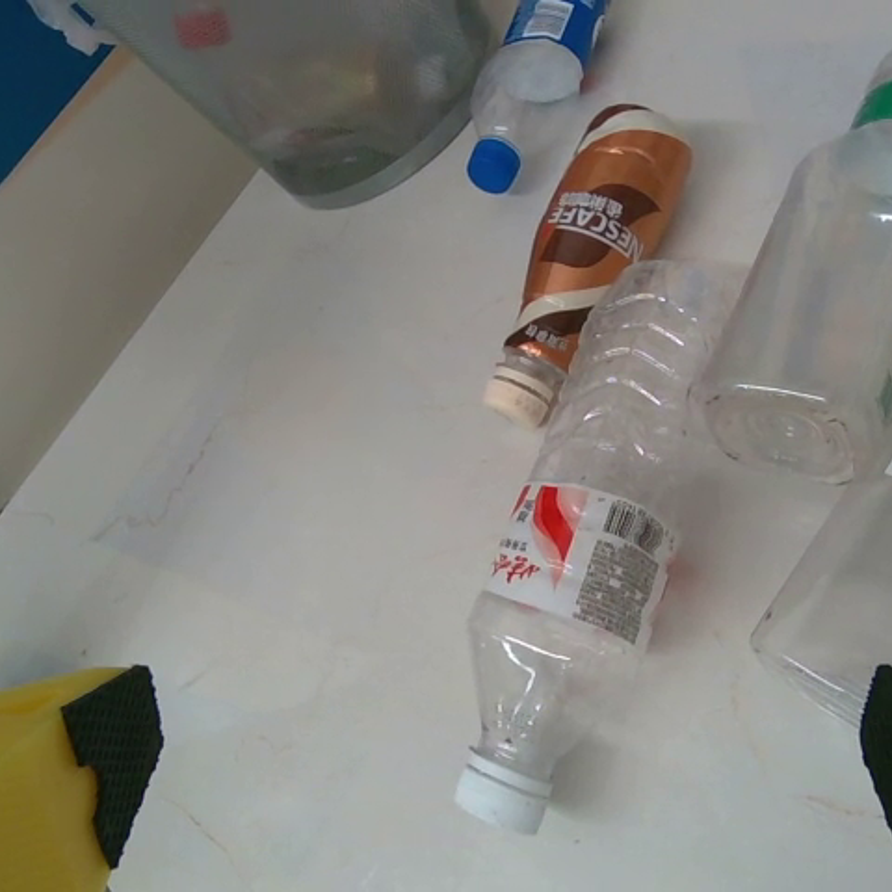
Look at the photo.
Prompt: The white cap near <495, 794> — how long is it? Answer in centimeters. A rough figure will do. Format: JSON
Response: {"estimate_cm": 3}

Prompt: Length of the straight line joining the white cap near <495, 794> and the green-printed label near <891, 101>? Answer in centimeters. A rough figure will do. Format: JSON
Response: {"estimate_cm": 32}

